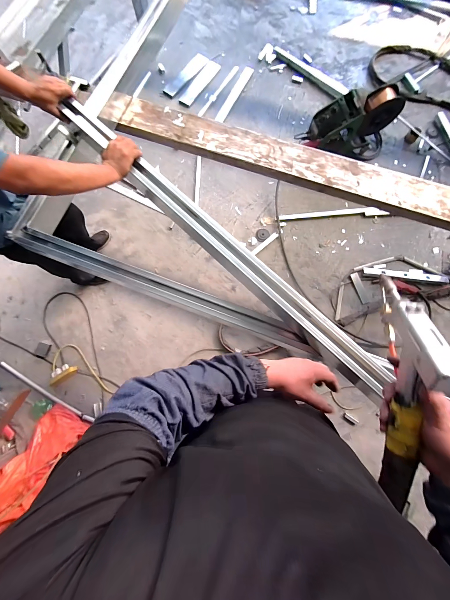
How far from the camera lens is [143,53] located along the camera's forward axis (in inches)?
71.11

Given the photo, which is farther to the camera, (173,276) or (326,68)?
(326,68)

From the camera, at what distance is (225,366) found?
43.4 centimetres

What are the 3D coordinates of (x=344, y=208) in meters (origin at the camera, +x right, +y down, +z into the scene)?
(0.794, -0.608, 1.636)

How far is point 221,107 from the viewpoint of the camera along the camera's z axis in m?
1.848

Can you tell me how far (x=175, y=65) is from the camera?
6.247 feet

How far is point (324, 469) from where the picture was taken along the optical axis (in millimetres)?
288

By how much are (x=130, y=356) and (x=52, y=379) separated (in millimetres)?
443

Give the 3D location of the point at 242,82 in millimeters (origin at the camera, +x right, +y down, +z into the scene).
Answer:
(133, -1664, 1888)

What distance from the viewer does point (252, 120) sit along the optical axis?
5.894 ft

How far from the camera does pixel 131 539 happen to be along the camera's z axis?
0.175 m

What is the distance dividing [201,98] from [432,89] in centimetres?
178.5

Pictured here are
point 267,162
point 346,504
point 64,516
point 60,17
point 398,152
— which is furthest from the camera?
point 398,152

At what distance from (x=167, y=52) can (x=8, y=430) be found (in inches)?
106.96

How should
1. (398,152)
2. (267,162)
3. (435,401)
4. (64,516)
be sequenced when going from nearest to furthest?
(64,516) < (435,401) < (267,162) < (398,152)

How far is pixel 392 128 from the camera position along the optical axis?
1771mm

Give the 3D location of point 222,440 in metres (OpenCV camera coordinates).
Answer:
(-0.004, 0.180, 0.315)

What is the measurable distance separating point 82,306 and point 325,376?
4.841ft

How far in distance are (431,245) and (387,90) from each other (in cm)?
96.9

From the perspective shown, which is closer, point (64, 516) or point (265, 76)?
point (64, 516)

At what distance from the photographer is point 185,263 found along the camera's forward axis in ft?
5.119

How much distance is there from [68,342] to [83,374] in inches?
8.34

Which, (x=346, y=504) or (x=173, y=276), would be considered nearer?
(x=346, y=504)
